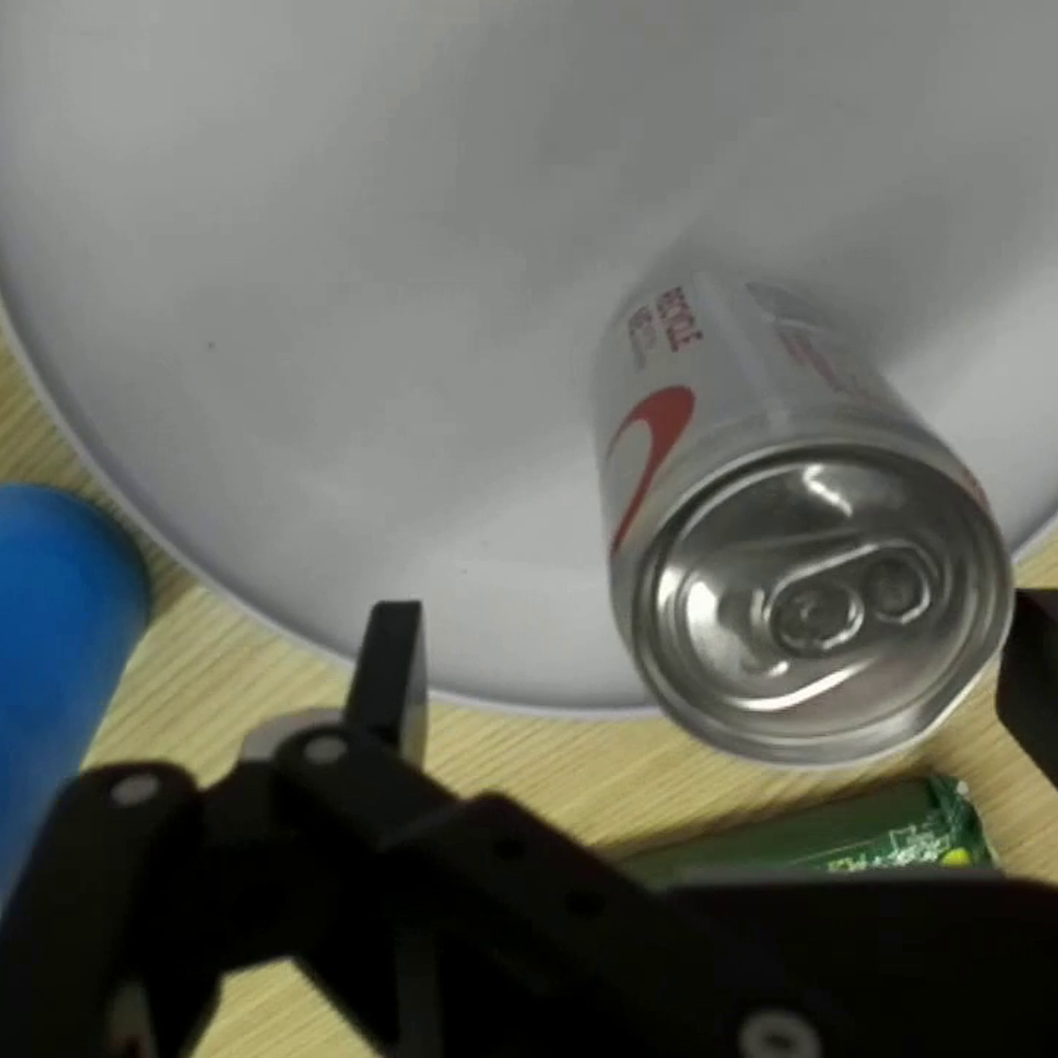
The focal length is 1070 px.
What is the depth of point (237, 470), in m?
0.258
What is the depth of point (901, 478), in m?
0.143
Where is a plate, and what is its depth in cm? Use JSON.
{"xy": [329, 203], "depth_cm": 23.5}
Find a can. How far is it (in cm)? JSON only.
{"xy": [805, 545], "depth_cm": 14.6}
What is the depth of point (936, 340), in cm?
24.1
